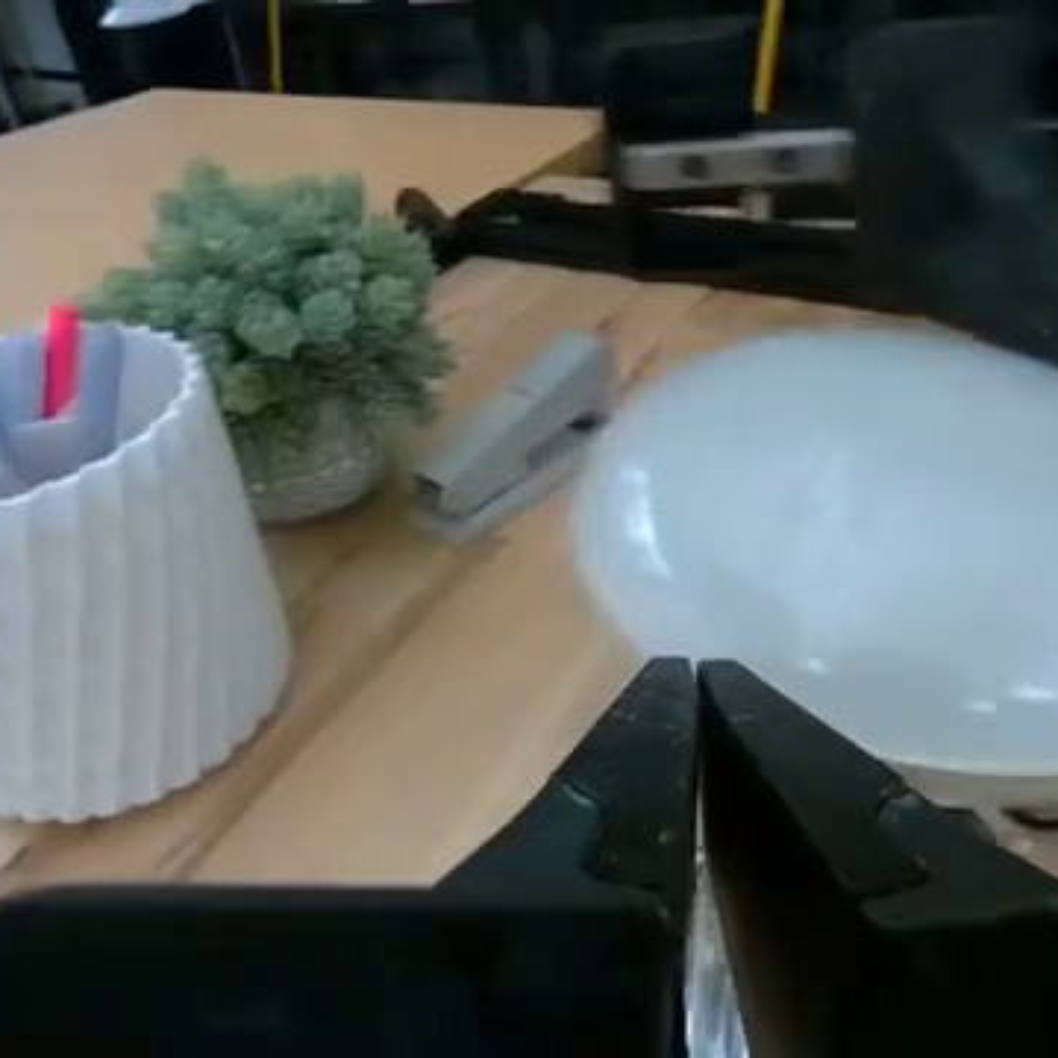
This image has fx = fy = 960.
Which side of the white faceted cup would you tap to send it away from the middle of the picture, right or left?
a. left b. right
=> b.
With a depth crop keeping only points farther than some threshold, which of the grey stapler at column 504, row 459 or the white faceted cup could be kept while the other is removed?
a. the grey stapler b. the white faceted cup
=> a.
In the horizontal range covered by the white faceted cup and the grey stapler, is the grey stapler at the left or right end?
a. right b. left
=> a.
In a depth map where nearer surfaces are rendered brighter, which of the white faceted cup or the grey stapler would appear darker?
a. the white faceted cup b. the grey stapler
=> b.
